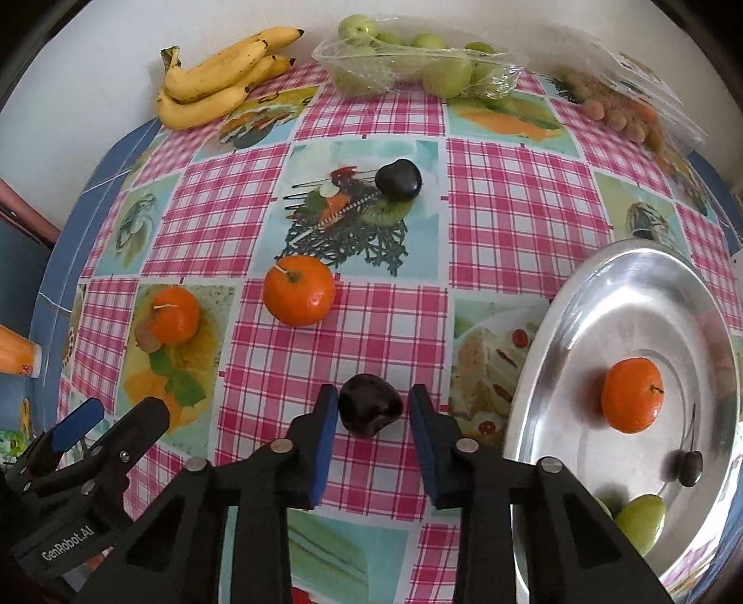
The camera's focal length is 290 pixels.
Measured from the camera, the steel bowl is 11 centimetres away.
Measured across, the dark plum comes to 3 centimetres.
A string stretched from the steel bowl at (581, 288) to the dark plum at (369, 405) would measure 11 centimetres.
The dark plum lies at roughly 12 centimetres from the camera.
